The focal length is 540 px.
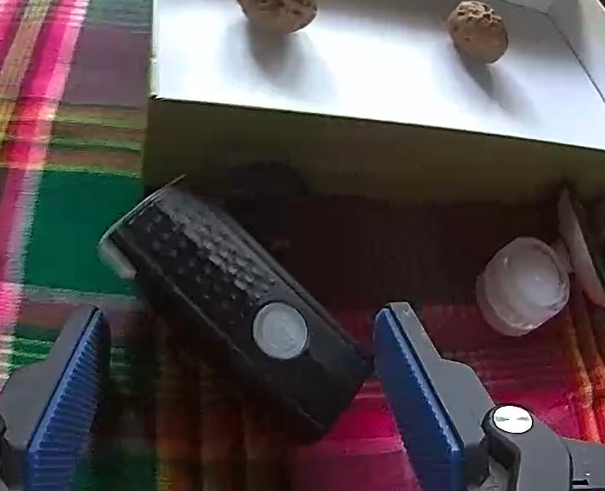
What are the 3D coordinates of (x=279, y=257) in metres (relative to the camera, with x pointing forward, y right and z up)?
(0.152, -0.006, -0.003)

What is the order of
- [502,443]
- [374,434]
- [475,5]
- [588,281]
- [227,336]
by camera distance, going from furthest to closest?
[475,5] > [588,281] > [374,434] > [227,336] > [502,443]

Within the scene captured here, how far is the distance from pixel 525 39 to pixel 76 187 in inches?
9.54

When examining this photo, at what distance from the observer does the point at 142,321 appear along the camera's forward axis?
0.432 ft

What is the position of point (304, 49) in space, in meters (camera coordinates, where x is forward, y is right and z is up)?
(0.200, 0.002, 0.076)

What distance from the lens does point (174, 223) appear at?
0.389ft

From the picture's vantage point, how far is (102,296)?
0.131m

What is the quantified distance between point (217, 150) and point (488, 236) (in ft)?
0.327

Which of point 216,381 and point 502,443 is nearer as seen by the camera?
point 502,443

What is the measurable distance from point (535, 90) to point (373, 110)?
0.102 metres

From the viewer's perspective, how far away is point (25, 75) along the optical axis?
0.157 metres

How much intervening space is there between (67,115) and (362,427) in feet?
0.419

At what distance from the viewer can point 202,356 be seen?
12.2 cm

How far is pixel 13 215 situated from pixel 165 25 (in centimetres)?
9.5

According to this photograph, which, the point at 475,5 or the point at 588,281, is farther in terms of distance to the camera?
the point at 475,5

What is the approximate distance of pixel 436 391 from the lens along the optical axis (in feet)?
0.296

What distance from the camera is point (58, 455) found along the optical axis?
8.0 cm

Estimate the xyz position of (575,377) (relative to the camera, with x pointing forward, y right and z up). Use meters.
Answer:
(0.163, 0.094, -0.047)

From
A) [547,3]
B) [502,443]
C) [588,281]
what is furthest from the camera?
[547,3]

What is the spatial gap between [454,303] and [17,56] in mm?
168

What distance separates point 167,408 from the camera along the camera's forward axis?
12.3 centimetres

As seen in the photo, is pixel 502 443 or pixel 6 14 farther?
pixel 6 14

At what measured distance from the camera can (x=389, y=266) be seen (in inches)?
6.41
